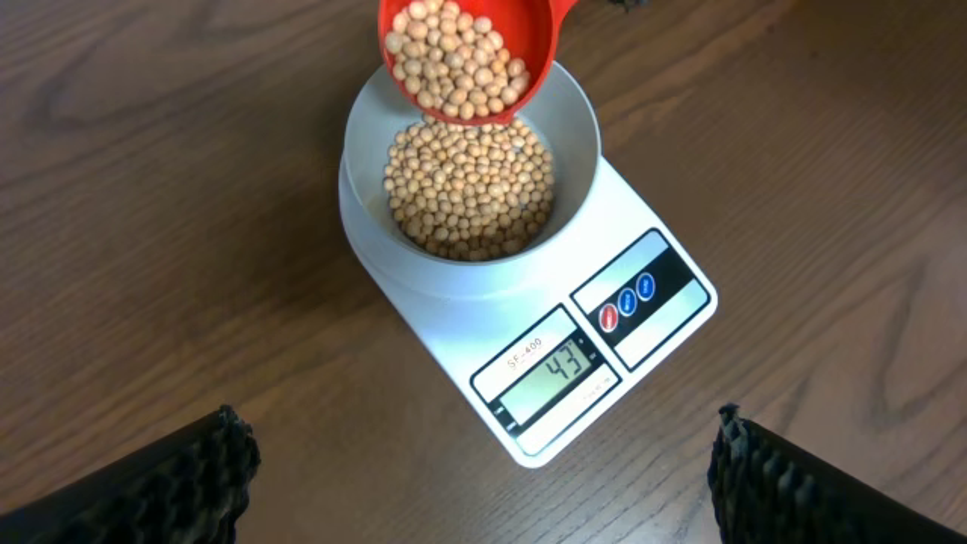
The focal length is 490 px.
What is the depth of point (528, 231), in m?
0.259
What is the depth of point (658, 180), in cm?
31.9
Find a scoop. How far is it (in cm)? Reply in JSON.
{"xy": [525, 40], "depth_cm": 17.7}
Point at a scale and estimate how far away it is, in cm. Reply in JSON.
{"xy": [546, 325], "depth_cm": 27.3}
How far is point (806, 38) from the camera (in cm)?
35.1
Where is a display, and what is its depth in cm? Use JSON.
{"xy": [565, 364], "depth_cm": 27.1}
